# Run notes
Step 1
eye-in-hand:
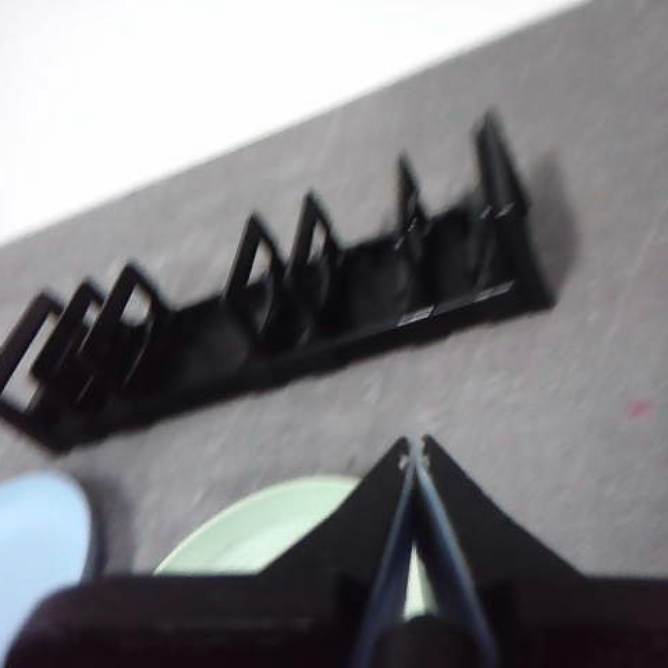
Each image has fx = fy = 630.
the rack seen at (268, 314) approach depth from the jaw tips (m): 0.307
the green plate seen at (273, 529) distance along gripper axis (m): 0.161
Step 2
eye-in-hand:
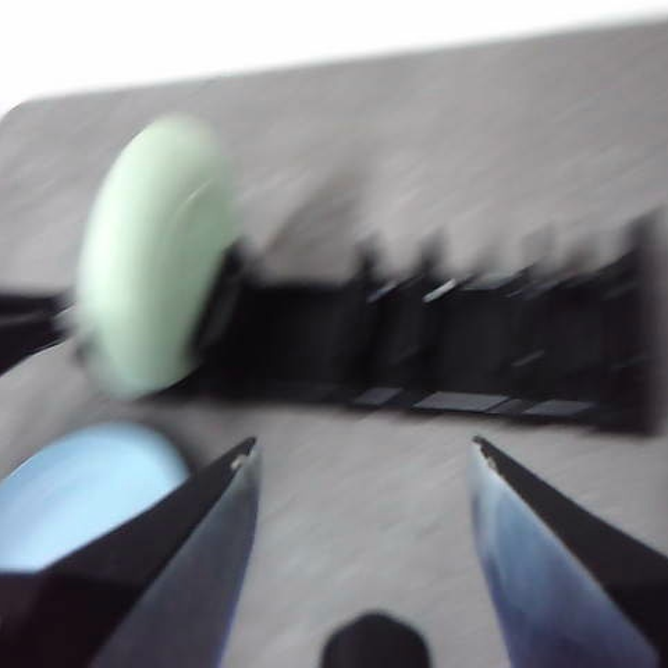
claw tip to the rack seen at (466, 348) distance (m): 0.321
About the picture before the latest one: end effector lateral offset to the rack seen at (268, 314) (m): 0.105 to the left
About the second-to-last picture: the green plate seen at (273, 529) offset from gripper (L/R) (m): 0.076 to the left
